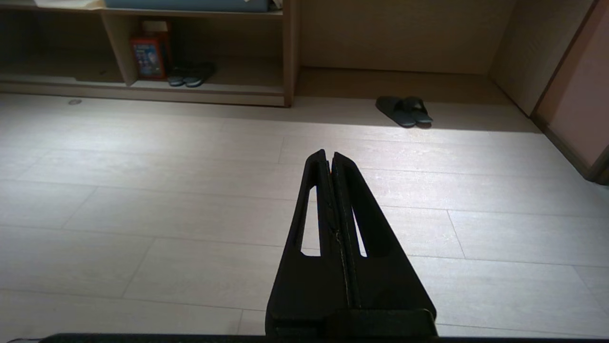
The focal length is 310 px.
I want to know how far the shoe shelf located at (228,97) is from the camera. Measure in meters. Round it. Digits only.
1.5
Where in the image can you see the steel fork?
Steel fork not found.
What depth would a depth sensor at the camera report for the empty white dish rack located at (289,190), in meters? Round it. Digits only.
No empty white dish rack in this image.
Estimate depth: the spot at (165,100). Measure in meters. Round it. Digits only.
1.6
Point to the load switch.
Not visible.
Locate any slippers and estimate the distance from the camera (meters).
(403,114), 1.5 m
